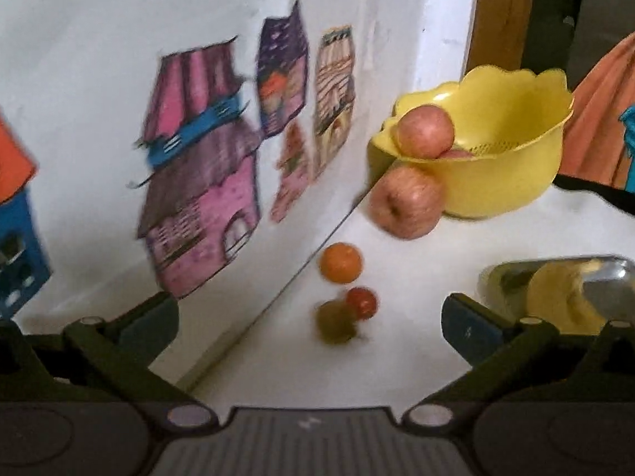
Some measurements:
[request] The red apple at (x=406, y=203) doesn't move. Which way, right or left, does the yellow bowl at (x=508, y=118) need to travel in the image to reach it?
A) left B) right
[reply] A
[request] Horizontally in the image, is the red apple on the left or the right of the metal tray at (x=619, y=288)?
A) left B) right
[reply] A
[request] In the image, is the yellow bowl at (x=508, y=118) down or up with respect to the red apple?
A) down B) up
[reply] B
